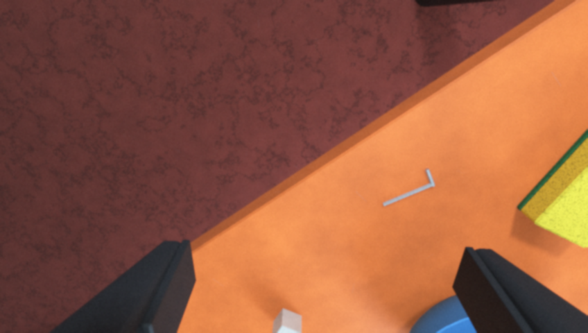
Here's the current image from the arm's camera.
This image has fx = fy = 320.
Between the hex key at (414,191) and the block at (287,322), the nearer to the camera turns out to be the hex key.
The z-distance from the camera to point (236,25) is 103.2 cm.
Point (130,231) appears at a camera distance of 137.0 cm.
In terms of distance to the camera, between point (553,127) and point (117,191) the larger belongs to point (117,191).
